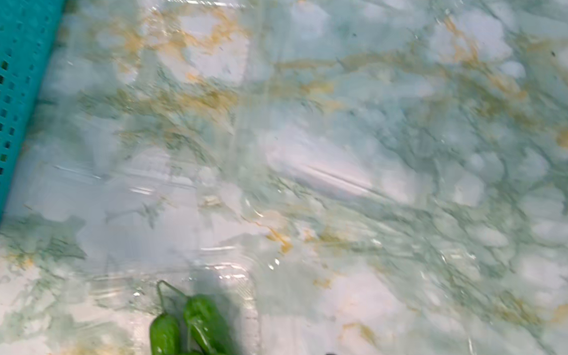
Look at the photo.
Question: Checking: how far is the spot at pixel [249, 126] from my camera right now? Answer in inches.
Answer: 10.4 in

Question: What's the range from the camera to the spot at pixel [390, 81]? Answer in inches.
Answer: 10.5 in

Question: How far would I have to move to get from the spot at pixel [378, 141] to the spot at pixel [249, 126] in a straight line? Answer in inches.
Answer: 3.8 in

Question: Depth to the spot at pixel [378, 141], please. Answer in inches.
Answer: 10.1 in

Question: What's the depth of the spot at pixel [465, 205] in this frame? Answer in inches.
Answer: 9.8 in

